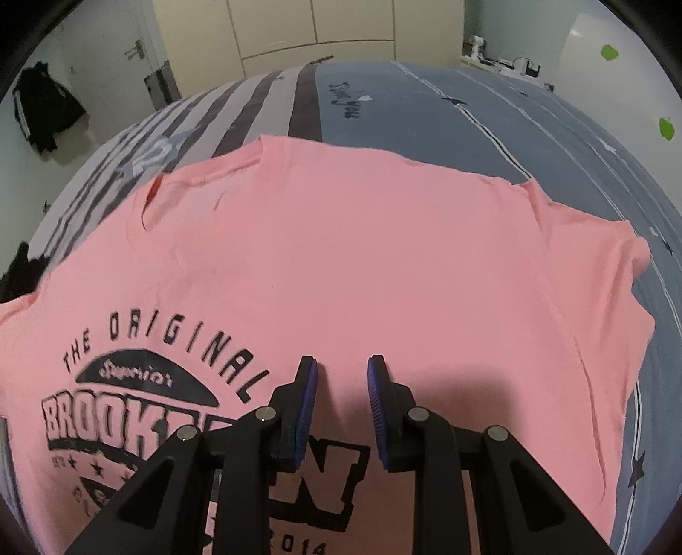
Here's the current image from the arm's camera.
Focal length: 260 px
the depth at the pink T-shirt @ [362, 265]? 16.2 cm.
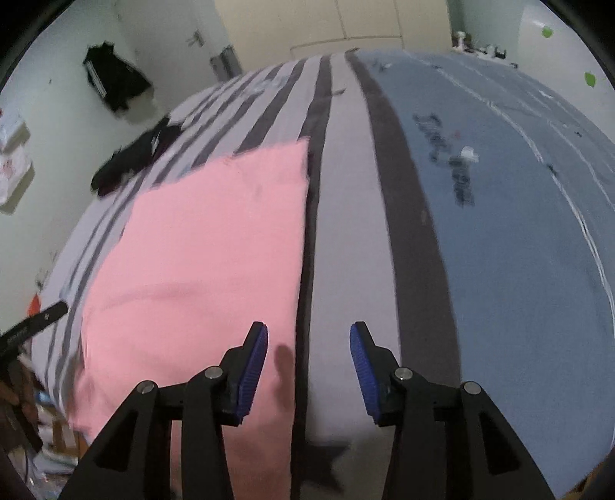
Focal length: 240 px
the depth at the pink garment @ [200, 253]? 20.4 cm.
